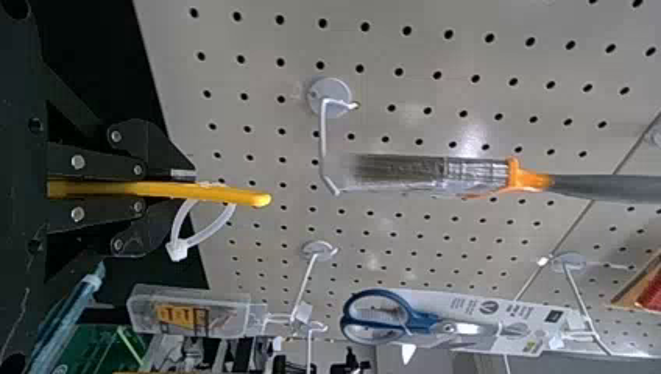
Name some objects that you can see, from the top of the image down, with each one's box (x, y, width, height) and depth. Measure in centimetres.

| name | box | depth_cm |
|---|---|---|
| white metal hook | [307, 78, 53, 118] | 25.8 |
| white metal hook | [265, 240, 73, 92] | 37.6 |
| white metal hook | [552, 252, 62, 105] | 38.5 |
| clear plastic box | [126, 284, 125, 54] | 28.8 |
| blue-handled scissors | [340, 288, 160, 58] | 29.1 |

